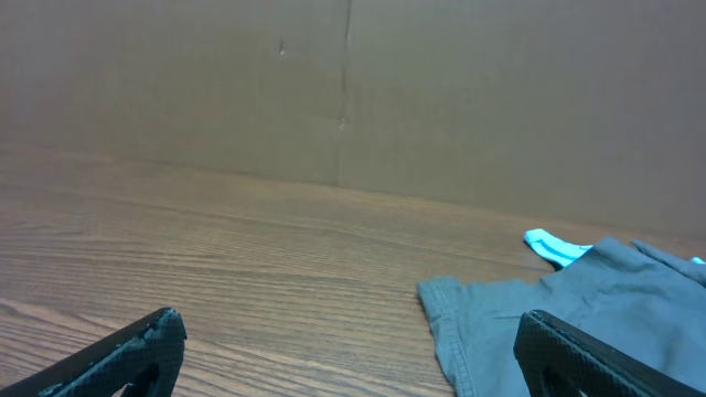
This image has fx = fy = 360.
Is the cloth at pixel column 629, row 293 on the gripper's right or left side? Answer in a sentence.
To reach the cloth at pixel column 629, row 293, the hand has to go right.
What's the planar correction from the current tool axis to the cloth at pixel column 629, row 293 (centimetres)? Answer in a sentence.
The sideways and vertical offset from the gripper's axis to the cloth at pixel column 629, row 293 is 28.6 cm to the right and 17.1 cm down.
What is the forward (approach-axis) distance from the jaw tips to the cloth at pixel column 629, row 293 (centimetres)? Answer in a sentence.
Along where the gripper points, the separation between its tips and the cloth at pixel column 629, row 293 is 22.1 cm.
